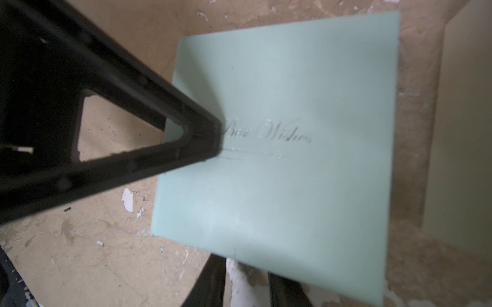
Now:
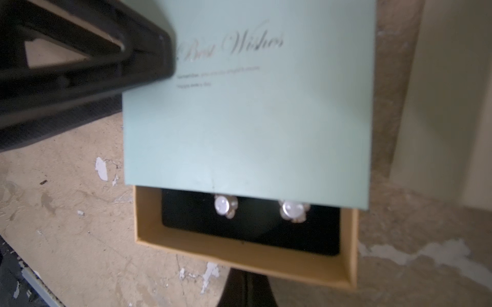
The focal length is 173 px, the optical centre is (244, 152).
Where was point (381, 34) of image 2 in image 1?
[402, 95]
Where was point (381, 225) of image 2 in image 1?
[418, 278]
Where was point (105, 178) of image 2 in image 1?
[130, 209]
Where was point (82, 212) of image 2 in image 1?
[102, 243]
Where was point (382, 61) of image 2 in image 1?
[405, 118]
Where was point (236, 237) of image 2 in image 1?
moved
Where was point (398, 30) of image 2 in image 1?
[417, 93]
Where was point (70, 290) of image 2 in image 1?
out of view
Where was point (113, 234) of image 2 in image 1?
[131, 269]
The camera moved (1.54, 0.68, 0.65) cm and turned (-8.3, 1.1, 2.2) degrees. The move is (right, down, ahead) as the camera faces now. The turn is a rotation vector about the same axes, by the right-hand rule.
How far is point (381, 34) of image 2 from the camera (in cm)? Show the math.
Same point in image 1: (402, 95)
Lens distortion: small, but non-square pixels can throw off triangulation
Estimated depth ≈ 7.6 cm
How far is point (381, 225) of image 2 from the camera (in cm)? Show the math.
Same point in image 1: (418, 278)
Lens distortion: small, but non-square pixels can throw off triangulation
Estimated depth ≈ 7.9 cm
